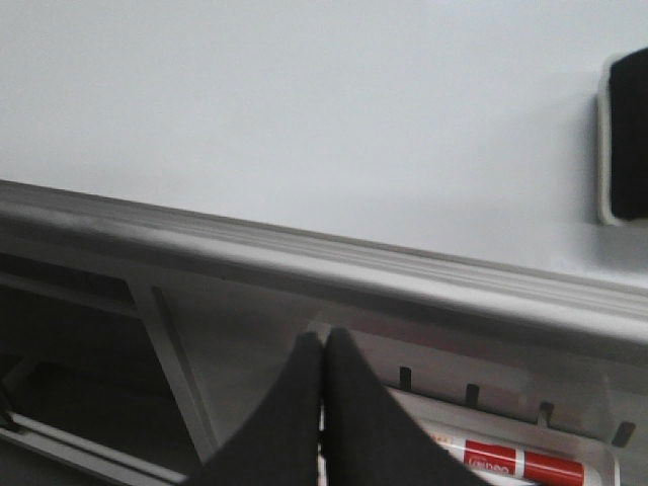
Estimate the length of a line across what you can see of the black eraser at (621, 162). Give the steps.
Physical size ≈ 5.5 cm
Edge pixels: (621, 57), (621, 223)
Size in pixels = 223 − 57 = 166 px
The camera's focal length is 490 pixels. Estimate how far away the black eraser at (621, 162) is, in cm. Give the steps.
Distance = focal length × physical size / size in pixels = 490 × 5.5 / 166 = 16.2 cm
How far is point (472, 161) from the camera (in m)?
0.204
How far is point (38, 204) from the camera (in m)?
0.260
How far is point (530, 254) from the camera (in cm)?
19.5
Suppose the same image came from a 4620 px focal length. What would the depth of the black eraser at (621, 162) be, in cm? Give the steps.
Distance = focal length × physical size / size in pixels = 4620 × 5.5 / 166 = 153.1 cm
